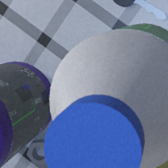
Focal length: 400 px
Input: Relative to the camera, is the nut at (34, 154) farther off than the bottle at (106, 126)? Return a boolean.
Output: True
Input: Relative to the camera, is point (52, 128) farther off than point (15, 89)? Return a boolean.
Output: False
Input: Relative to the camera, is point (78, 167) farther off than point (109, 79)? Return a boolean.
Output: False
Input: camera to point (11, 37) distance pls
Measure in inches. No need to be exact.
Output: 14 inches
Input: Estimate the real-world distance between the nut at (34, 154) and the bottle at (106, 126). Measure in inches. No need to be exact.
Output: 10 inches
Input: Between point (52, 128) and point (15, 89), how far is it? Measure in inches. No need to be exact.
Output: 7 inches
